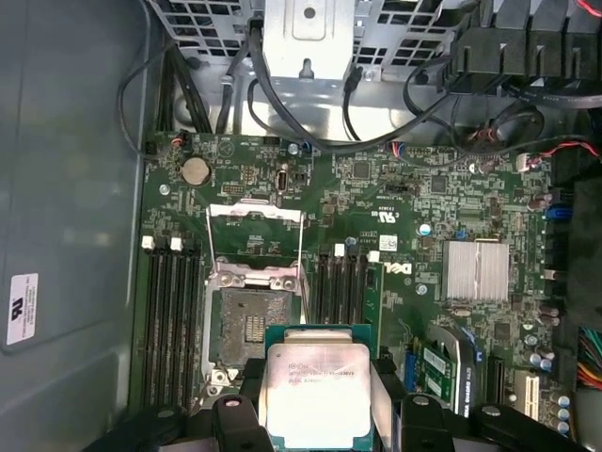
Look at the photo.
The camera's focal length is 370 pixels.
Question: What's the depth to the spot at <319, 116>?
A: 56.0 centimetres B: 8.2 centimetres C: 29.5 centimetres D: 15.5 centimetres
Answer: C

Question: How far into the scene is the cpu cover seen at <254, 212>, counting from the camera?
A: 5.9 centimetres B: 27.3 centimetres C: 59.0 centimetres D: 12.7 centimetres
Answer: B

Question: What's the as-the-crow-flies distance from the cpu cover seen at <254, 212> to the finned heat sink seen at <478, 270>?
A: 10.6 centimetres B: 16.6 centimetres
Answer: B

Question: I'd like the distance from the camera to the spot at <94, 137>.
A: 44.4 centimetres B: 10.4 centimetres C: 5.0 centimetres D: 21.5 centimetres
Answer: D

